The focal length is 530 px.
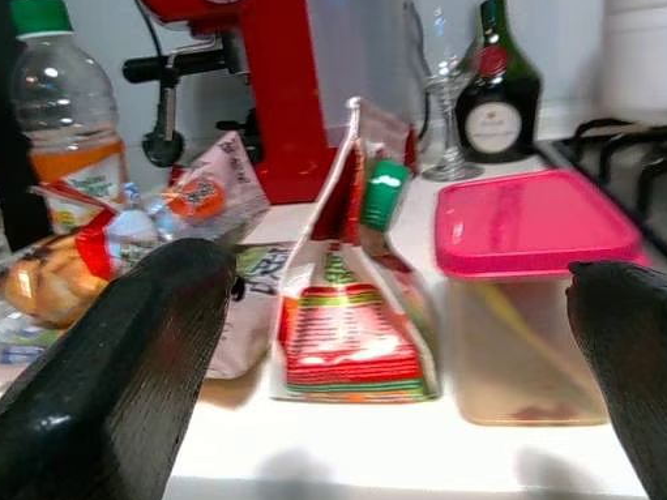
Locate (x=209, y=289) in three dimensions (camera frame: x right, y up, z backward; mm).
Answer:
(-21, -6, -90)

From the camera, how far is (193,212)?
0.27 metres

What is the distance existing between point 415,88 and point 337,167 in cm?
39.0

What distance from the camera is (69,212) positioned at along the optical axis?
325mm

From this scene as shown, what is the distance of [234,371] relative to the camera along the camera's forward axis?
21.5 cm

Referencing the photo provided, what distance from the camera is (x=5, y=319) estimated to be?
0.956 feet

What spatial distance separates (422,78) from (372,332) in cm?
42.9

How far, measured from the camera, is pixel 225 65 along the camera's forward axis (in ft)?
1.79

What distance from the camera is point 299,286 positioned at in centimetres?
20.6

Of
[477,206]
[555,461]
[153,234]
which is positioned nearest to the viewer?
[555,461]

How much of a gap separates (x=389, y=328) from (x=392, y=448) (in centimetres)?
4.1

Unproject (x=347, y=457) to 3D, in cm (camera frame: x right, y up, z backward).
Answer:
(0.5, -6.8, -17.8)

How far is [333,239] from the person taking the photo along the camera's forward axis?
0.20m

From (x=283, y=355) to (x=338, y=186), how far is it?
0.07m

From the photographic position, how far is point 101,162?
33.1cm

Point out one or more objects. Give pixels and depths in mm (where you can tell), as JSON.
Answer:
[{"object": "pink-lidded container", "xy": [524, 303], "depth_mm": 161}, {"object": "wine glass", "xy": [439, 55]}, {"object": "dark bottle", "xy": [494, 68], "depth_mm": 533}]

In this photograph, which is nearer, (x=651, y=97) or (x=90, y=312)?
(x=90, y=312)

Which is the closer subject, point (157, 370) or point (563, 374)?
point (157, 370)
